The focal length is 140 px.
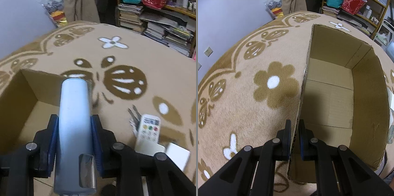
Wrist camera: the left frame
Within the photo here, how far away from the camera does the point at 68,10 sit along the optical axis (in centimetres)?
104.1

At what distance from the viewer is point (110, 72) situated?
1.226 feet

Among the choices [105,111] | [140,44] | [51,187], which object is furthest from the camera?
[140,44]

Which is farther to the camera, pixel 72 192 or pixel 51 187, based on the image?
pixel 51 187

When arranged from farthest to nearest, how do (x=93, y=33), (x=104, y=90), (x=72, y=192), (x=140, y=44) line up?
(x=93, y=33) → (x=140, y=44) → (x=104, y=90) → (x=72, y=192)

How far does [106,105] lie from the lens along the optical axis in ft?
1.047

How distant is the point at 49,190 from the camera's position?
21.2cm

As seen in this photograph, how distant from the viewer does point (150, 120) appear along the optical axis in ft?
0.851

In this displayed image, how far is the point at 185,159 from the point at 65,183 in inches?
9.38

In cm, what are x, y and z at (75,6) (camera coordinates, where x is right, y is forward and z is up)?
(-16.1, 102.2, 75.9)

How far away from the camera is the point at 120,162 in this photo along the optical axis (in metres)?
0.071

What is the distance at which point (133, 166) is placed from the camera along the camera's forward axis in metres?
0.066

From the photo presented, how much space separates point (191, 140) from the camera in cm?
25.7

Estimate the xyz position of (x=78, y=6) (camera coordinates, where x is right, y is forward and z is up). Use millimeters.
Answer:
(-142, 1025, 765)

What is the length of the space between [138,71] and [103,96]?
0.412 feet

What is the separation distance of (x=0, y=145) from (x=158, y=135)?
0.310 metres

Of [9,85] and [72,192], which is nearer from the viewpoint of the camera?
[72,192]

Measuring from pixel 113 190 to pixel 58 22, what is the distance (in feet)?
4.246

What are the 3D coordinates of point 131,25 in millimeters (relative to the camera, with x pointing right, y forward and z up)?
(294, 1061, 582)

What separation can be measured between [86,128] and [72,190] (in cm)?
4.7

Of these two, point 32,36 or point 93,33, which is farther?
point 32,36

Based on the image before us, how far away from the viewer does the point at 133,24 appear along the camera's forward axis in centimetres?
104.5

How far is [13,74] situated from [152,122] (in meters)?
0.419
